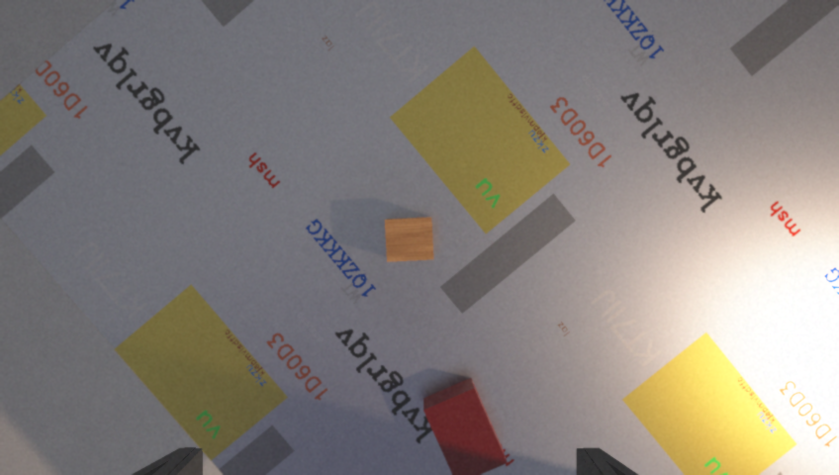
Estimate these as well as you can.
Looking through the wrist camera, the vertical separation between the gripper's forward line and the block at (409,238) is 5.1 cm up.
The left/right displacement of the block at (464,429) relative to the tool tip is 4.2 cm right.
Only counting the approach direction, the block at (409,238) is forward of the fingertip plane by 28.9 cm.
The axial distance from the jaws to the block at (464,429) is 29.9 cm.
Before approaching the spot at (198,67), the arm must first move 18.2 cm left and 19.4 cm up.
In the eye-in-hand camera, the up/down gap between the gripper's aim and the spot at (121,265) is 2.6 cm up.
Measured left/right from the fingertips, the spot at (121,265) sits 25.2 cm left.
